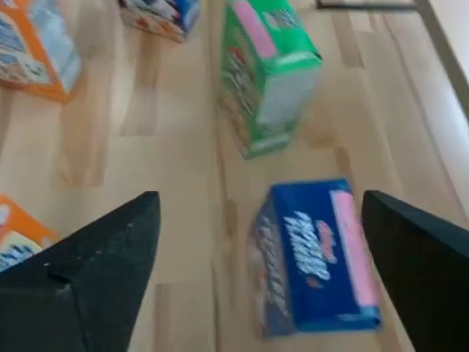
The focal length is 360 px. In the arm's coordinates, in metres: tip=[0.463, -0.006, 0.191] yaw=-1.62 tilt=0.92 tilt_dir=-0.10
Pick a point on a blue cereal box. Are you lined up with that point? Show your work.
Blue cereal box: pixel (310, 266)
Spot straight below the gripper: (234, 307)
Gap right in the picture ≈ 0.028 m
Gap up in the picture ≈ -0.001 m
Picture right, in the arm's axes = (cos(yaw), sin(yaw)) = (cos(-1.62), sin(-1.62)) = (-0.049, -0.999)
Picture up, in the arm's axes = (-sin(yaw), cos(yaw)) = (0.999, -0.049)
Move = gap right × picture right + gap up × picture up = 0.028 × (-0.049, -0.999) + (-0.001) × (0.999, -0.049) = (-0.002, -0.028) m
New position = tip + move = (0.463, -0.006) + (-0.002, -0.028) = (0.461, -0.034) m
Length of the move = √((-0.002)² + (-0.028)²) = 0.028 m
Lined up (within 0.02 m)? 0.028 ≥ 0.02, so no
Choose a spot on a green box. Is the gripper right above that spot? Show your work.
Green box: pixel (271, 62)
Spot straight below the gripper: (234, 307)
Gap right in the picture ≈ 0.015 m
Gap up in the picture ≈ 0.122 m
Picture right, in the arm's axes = (cos(yaw), sin(yaw)) = (cos(-1.62), sin(-1.62)) = (-0.049, -0.999)
Picture up, in the arm's axes = (-sin(yaw), cos(yaw)) = (0.999, -0.049)
Move = gap right × picture right + gap up × picture up = 0.015 × (-0.049, -0.999) + 0.122 × (0.999, -0.049) = (0.121, -0.021) m
New position = tip + move = (0.463, -0.006) + (0.121, -0.021) = (0.584, -0.027) m
Length of the move = √(0.121² + (-0.021)²) = 0.123 m
Lined up (within 0.02 m)? 0.123 ≥ 0.02, so no
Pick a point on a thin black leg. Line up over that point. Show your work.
Thin black leg: pixel (365, 6)
Spot straight below the gripper: (234, 307)
Gap right in the picture ≈ 0.158 m
Gap up in the picture ≈ 0.340 m
Picture right, in the arm's axes = (cos(yaw), sin(yaw)) = (cos(-1.62), sin(-1.62)) = (-0.049, -0.999)
Picture up, in the arm's axes = (-sin(yaw), cos(yaw)) = (0.999, -0.049)
Move = gap right × picture right + gap up × picture up = 0.158 × (-0.049, -0.999) + 0.340 × (0.999, -0.049) = (0.332, -0.175) m
New position = tip + move = (0.463, -0.006) + (0.332, -0.175) = (0.795, -0.181) m
Length of the move = √(0.332² + (-0.175)²) = 0.375 m
Lined up to begin with (within 0.02 m)? 0.375 ≥ 0.02, so no
